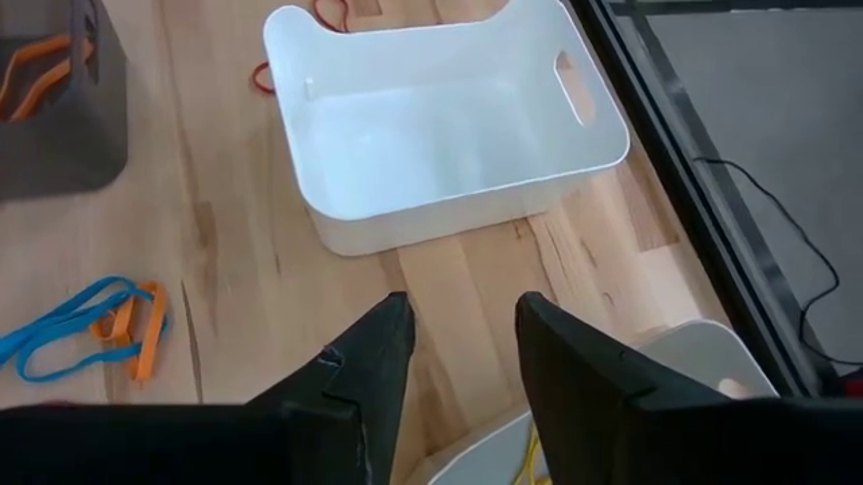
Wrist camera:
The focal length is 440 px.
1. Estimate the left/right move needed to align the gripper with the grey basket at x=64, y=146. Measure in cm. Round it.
About 20 cm to the left, I think.
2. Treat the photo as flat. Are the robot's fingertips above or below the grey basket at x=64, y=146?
The robot's fingertips appear below the grey basket at x=64, y=146 in the photo.
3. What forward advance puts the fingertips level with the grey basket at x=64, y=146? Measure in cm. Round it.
13 cm or so.
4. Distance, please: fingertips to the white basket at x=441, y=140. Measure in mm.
It's 238 mm.
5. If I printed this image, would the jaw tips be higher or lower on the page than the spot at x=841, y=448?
In the image, the jaw tips appear higher than the spot at x=841, y=448.
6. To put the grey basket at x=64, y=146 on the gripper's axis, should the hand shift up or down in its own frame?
Go up.
